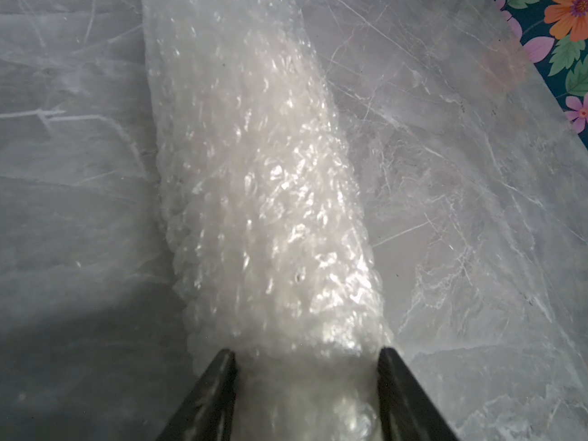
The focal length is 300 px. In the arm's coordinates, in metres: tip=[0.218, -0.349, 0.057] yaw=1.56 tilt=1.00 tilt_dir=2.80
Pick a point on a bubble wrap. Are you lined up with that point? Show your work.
Bubble wrap: at (278, 285)
Spot straight below the gripper: (313, 363)
Gap right in the picture ≈ -0.014 m
Gap up in the picture ≈ 0.020 m
Picture right, in the arm's axes = (cos(yaw), sin(yaw)) = (cos(1.56), sin(1.56)) = (0.011, 1.000)
Picture up, in the arm's axes = (-sin(yaw), cos(yaw)) = (-1.000, 0.011)
Move = gap right × picture right + gap up × picture up = -0.014 × (0.011, 1.000) + 0.020 × (-1.000, 0.011) = (-0.020, -0.014) m
New position = tip + move = (0.218, -0.349) + (-0.020, -0.014) = (0.198, -0.363) m
Distance to move = √((-0.020)² + (-0.014)²) = 0.024 m
Lined up (within 0.02 m)? 0.024 ≥ 0.02, so no
